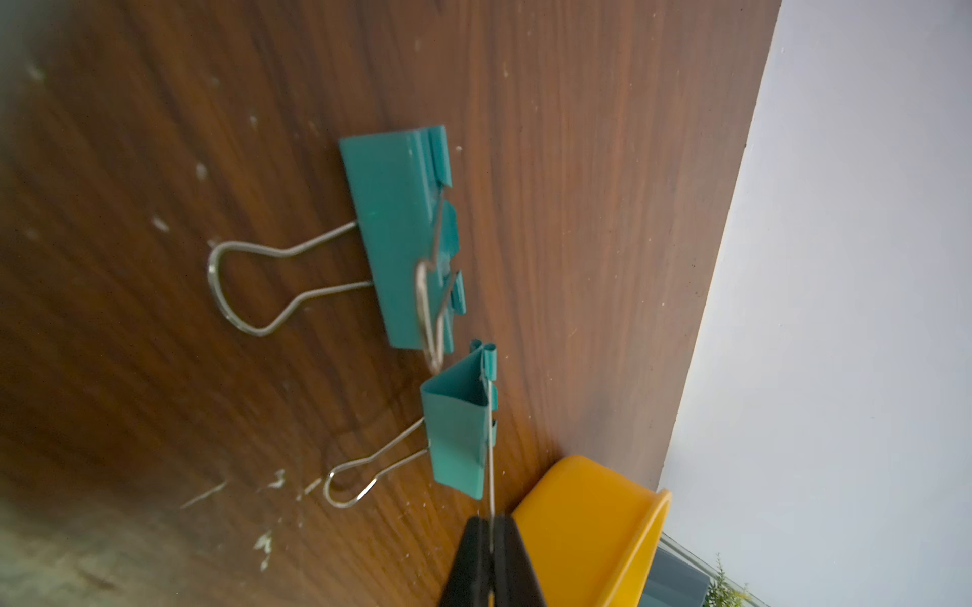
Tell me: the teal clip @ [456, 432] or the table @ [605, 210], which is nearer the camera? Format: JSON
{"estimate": "teal clip"}
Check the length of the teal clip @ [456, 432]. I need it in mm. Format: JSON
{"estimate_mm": 47}
